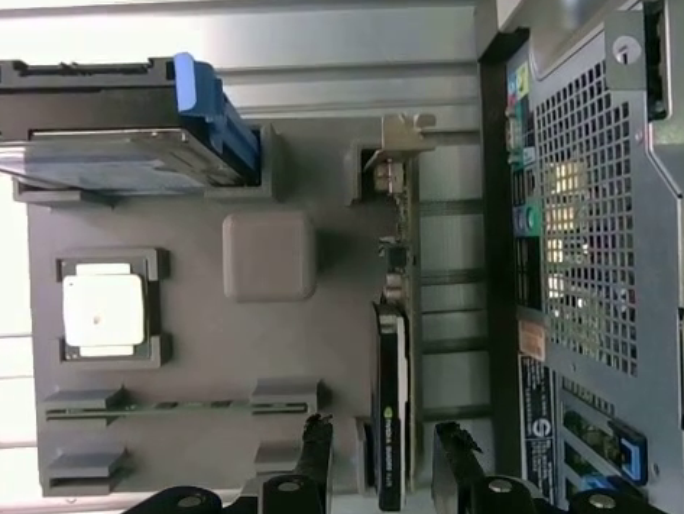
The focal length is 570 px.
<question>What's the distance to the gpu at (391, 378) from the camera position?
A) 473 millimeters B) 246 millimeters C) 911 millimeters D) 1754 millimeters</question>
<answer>B) 246 millimeters</answer>
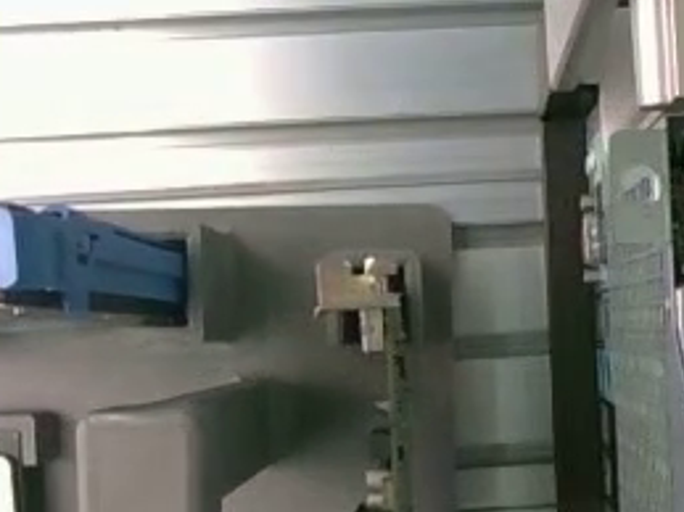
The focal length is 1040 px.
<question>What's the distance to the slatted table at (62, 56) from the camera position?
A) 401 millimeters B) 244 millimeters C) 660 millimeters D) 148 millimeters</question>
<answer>A) 401 millimeters</answer>
